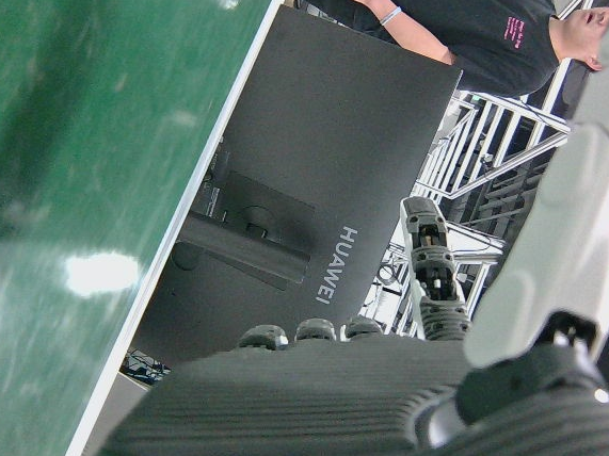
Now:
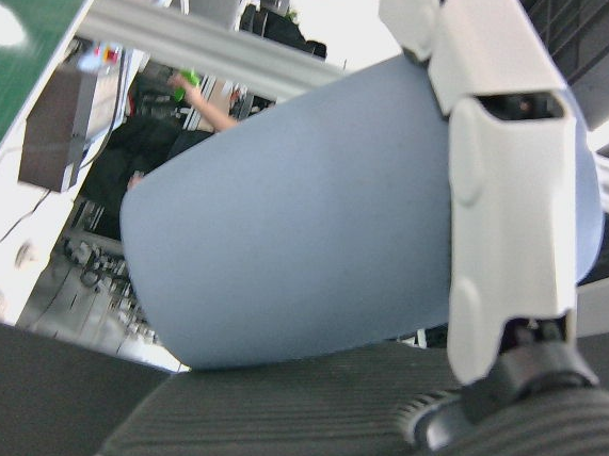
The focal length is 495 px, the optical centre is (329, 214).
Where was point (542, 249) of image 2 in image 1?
moved
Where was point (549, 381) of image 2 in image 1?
on the gripper
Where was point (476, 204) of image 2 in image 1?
moved
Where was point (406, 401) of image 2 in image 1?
on the gripper
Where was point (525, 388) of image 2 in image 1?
on the gripper
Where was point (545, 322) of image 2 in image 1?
on the gripper
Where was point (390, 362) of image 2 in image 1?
on the gripper
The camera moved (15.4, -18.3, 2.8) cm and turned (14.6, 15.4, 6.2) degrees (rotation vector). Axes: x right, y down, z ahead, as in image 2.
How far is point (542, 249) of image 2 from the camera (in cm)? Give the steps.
Same point in image 1: it moved, so can't triangulate
Depth ≈ 7.4 cm
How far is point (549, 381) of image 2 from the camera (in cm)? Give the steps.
Same point in image 1: it moves with the camera, so can't triangulate
Depth ≈ 6.6 cm
